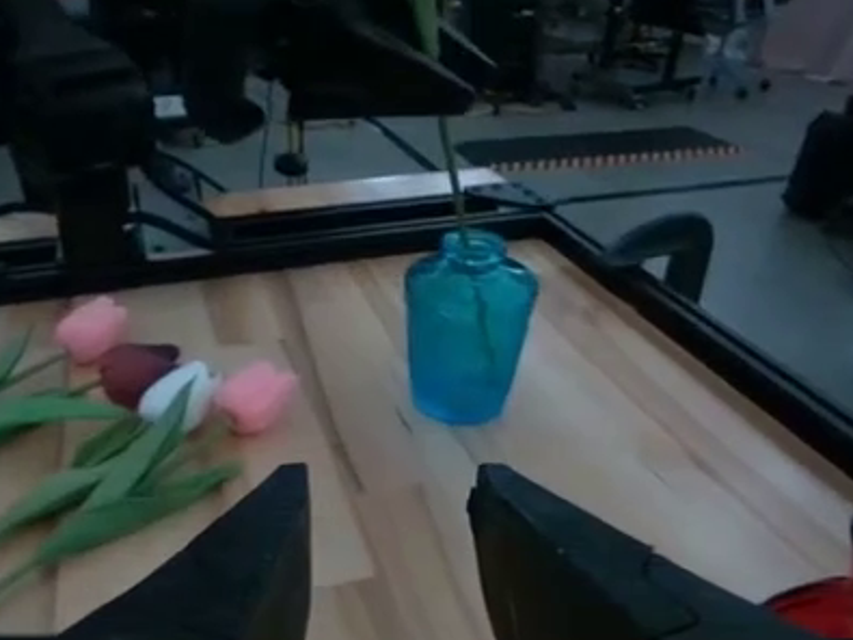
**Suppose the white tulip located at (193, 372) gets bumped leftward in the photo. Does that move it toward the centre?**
no

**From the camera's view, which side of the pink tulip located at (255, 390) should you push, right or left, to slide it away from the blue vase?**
right

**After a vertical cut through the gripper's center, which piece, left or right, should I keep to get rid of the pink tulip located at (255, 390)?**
right

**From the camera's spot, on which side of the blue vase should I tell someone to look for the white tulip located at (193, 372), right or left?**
left

